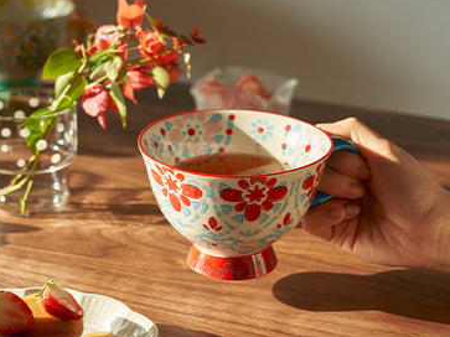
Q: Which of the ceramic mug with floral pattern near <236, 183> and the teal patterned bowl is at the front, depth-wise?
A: the ceramic mug with floral pattern
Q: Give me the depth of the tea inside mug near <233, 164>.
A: 31.7 inches
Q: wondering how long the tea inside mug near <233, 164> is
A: 2.8 inches
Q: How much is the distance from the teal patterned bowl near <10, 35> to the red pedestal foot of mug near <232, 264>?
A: 14.8 inches
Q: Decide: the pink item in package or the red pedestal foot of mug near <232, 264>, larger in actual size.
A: the pink item in package
